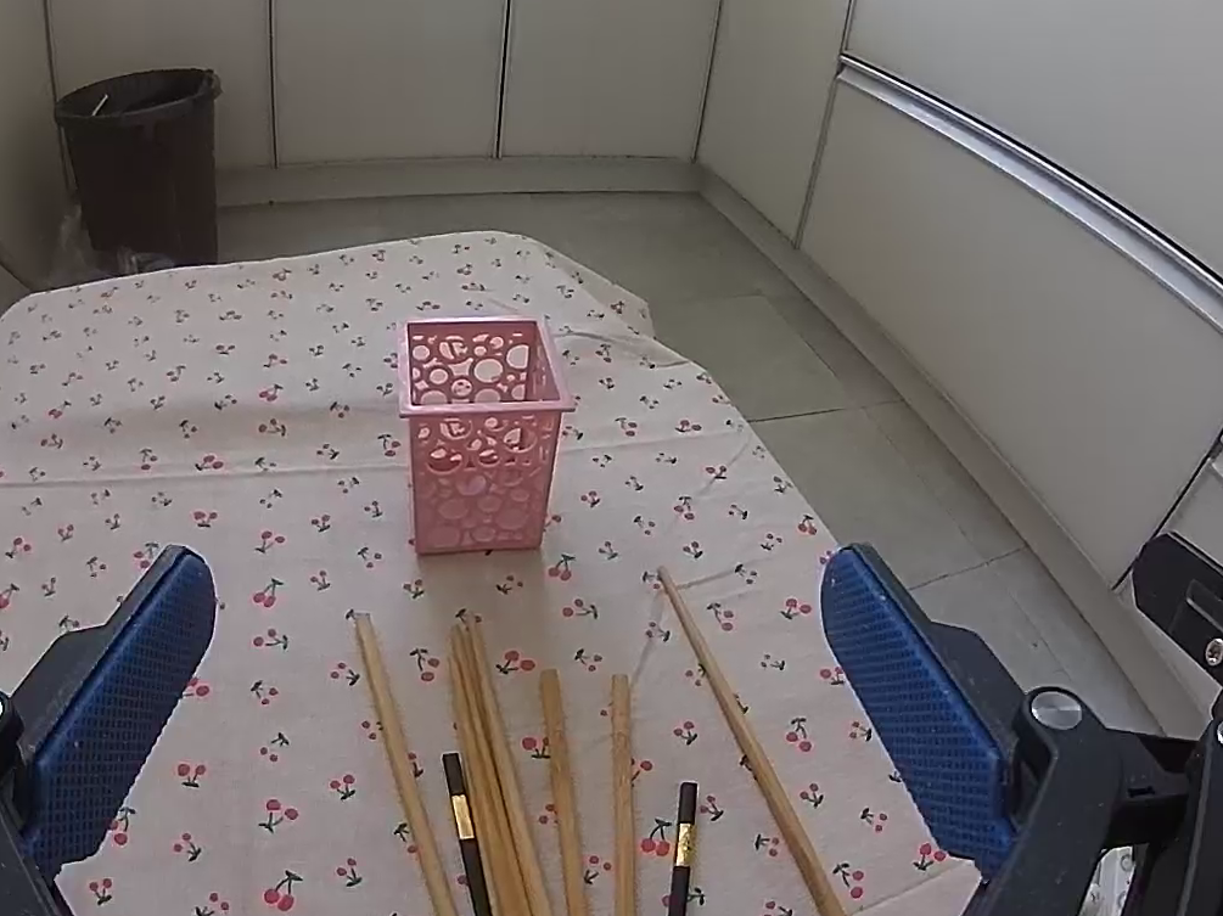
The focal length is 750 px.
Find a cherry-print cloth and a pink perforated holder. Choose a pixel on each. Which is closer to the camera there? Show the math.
Cherry-print cloth: pixel (220, 411), depth ≈ 44.6 cm
Pink perforated holder: pixel (492, 461), depth ≈ 34.9 cm
Comparison: 34.9 < 44.6
Closer: pink perforated holder
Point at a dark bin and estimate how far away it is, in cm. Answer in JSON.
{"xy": [140, 136], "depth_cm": 89.4}
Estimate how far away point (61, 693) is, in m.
0.07
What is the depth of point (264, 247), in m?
1.19
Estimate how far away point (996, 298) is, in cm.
74.1
